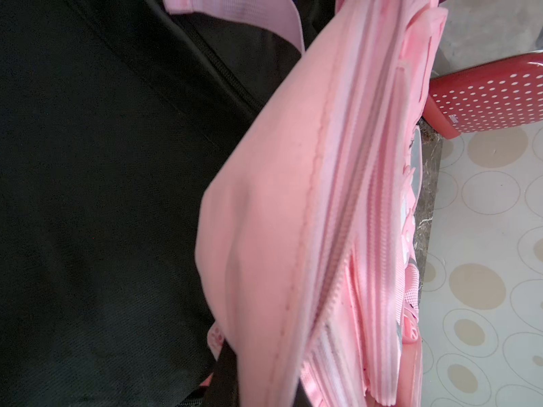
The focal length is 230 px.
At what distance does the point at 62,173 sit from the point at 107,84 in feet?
0.153

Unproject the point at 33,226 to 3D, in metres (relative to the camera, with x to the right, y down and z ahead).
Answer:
(-0.102, 0.009, 0.090)

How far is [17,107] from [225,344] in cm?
12.1

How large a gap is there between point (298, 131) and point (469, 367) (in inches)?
33.36

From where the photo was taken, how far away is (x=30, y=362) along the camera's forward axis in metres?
0.088

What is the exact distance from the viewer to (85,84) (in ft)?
0.336

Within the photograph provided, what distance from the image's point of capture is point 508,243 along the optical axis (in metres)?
0.590

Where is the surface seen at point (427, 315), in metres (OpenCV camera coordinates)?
(0.443, 0.299, 0.686)

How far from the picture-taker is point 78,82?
0.100 metres

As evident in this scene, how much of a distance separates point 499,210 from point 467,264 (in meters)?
0.145

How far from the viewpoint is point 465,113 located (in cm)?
48.1

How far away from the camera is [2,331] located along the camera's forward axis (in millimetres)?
83

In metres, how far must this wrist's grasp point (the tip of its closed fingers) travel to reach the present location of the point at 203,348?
0.069

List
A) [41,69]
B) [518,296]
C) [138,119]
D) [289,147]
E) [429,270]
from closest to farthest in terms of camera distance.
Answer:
[289,147] → [41,69] → [138,119] → [518,296] → [429,270]

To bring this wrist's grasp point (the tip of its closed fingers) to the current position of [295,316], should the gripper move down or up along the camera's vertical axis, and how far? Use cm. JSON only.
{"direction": "up", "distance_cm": 2.4}

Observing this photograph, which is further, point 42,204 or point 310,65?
point 42,204

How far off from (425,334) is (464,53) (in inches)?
26.03

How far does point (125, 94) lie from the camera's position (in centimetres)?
11.5

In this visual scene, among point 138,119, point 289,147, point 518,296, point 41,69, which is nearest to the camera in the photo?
point 289,147

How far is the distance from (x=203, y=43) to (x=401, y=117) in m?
0.127

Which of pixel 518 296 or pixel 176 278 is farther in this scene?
pixel 518 296

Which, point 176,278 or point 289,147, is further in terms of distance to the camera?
point 176,278

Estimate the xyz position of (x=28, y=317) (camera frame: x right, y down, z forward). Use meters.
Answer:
(-0.102, 0.045, 0.088)

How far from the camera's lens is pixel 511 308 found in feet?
1.897

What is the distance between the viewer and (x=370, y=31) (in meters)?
0.064

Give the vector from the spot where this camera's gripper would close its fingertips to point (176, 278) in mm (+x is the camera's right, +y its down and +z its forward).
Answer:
(-52, -7, 41)

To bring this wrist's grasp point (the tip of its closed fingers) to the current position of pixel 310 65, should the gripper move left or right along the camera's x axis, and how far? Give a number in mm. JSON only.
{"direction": "right", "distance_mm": 18}
